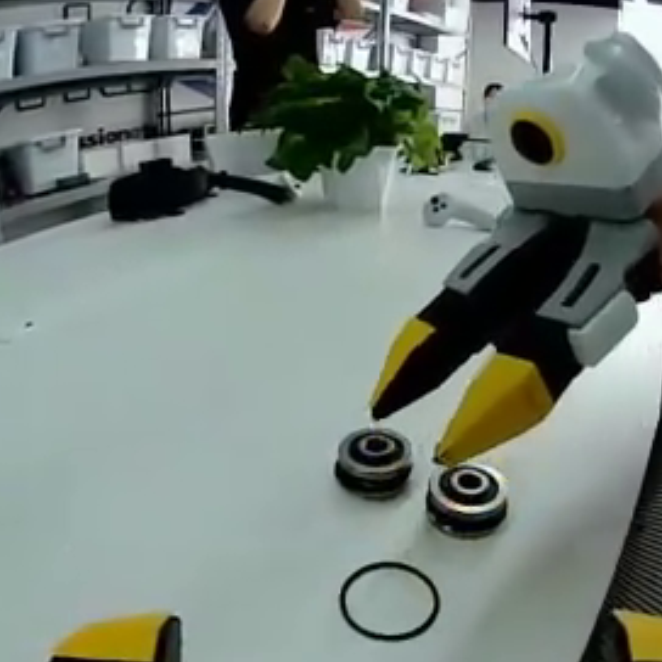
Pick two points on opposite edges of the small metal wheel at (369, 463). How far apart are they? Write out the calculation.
Physical size ≈ 4.0 cm
Endpoints: (337, 463), (412, 463)
Size in pixels = 412 − 337 = 75 px
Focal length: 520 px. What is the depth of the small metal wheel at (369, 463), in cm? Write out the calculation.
Depth = focal length × physical size / size in pixels = 520 × 4.0 / 75 = 27.7 cm
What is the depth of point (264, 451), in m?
0.303
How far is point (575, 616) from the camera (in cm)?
21.0
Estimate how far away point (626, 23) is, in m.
4.199
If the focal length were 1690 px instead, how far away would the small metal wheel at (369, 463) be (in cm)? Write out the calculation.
Depth = focal length × physical size / size in pixels = 1690 × 4.0 / 75 = 90.1 cm
